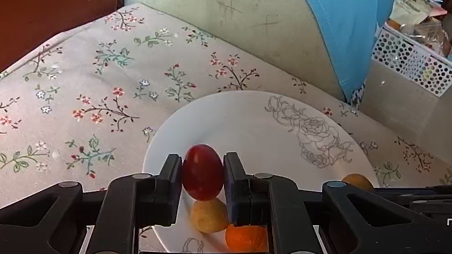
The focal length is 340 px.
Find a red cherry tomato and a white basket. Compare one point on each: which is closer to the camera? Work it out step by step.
Red cherry tomato: pixel (203, 173), depth: about 13.9 cm
White basket: pixel (413, 61), depth: about 106.5 cm
Compare the depths: 13.9 < 106.5
Closer to the camera: red cherry tomato
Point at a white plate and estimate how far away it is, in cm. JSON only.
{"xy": [276, 134], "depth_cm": 30.7}
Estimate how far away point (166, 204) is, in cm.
10.2
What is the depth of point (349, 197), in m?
0.088
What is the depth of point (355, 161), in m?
0.285
